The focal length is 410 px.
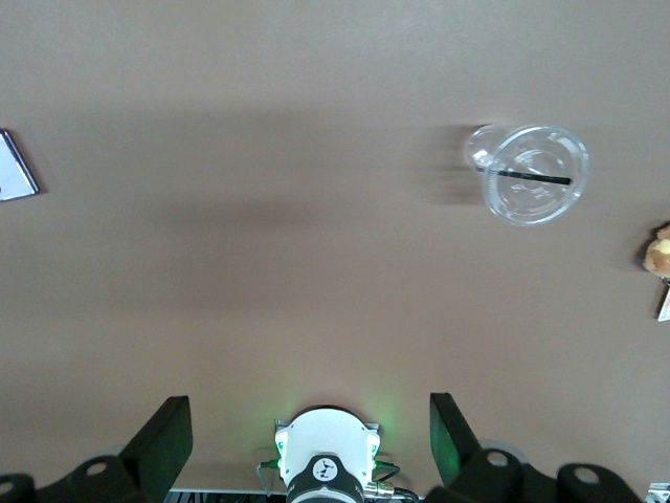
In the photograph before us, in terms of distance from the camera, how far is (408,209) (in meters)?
0.547

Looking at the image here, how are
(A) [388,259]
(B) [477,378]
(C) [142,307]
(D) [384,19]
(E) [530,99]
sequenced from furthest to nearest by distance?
(B) [477,378] > (C) [142,307] > (A) [388,259] > (E) [530,99] > (D) [384,19]

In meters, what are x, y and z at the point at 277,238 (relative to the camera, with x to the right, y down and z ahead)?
(-0.084, -0.021, 0.569)

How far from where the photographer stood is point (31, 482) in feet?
0.333

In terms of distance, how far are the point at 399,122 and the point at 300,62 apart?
0.448 feet

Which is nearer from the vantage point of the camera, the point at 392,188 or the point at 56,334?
the point at 392,188

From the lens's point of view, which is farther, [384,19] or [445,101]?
[445,101]

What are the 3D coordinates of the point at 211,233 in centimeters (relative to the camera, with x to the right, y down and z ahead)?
(-17.6, -2.8, 56.8)

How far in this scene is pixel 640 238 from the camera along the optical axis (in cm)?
55.8

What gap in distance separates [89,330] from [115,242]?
176 millimetres

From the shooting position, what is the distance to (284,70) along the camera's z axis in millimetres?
476

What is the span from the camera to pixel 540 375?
67.0 cm

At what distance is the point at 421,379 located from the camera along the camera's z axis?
0.678m

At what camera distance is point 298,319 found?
629mm

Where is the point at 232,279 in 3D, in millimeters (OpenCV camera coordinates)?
(-155, 39, 600)

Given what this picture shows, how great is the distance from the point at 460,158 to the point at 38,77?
1.722 feet

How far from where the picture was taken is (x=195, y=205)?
55.1 centimetres

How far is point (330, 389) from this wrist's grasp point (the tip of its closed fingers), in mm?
554

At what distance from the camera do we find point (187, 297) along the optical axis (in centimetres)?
61.5

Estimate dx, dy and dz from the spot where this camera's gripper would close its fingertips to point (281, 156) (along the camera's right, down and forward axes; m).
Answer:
(-0.062, -0.183, 0.356)

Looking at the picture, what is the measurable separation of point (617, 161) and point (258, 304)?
0.528 metres

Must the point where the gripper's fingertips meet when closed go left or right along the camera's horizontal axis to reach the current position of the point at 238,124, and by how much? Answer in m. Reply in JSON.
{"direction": "left", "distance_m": 0.113}

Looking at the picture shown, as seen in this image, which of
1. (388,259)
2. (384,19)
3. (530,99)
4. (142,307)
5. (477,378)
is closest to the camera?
(384,19)

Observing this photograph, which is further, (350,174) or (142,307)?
(142,307)

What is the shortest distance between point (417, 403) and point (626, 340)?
0.349m

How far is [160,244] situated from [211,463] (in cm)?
46.7

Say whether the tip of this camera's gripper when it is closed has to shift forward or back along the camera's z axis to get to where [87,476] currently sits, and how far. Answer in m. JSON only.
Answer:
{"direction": "back", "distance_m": 0.064}
